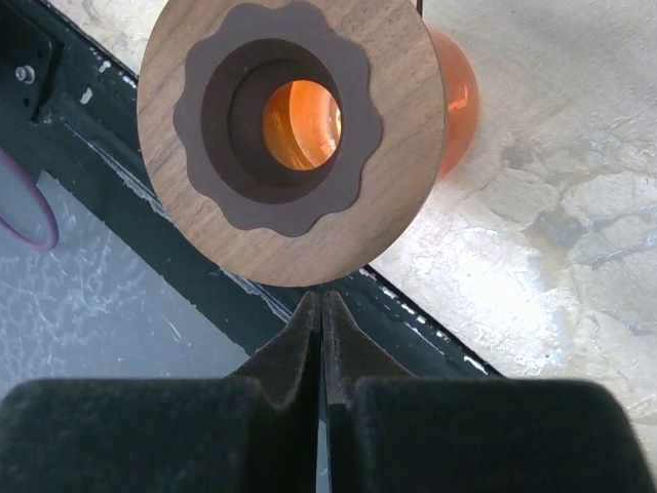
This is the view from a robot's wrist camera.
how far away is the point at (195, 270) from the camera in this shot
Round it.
33cm
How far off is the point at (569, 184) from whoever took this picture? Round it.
23cm
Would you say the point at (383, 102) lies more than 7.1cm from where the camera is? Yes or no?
Yes
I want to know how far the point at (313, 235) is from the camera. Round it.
13cm
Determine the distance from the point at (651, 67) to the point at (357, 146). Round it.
18cm
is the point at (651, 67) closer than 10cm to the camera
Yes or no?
No
